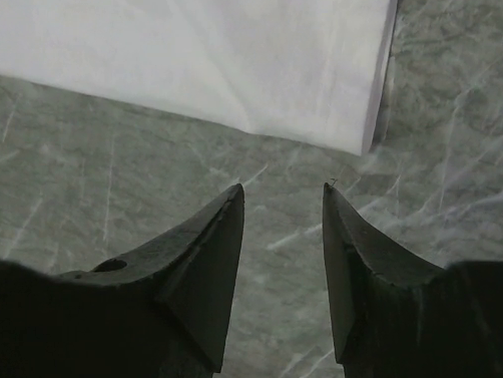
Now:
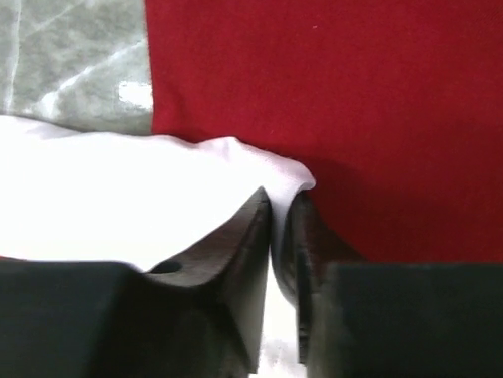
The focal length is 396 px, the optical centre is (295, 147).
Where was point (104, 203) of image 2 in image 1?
out of view
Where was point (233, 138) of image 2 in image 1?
out of view
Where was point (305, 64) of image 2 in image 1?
out of view
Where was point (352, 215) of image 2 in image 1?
out of view
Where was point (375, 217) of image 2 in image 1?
out of view
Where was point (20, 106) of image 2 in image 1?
out of view
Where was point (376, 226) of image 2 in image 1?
out of view
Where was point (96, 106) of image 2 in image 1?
out of view
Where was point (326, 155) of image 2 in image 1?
out of view
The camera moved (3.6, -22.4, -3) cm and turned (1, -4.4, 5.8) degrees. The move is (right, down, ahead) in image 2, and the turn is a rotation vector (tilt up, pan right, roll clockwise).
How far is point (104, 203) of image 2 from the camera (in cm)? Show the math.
Same point in image 1: out of view, so can't triangulate
Depth: about 19.5 cm
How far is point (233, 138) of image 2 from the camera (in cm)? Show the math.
Same point in image 1: out of view, so can't triangulate
Depth: about 15.9 cm
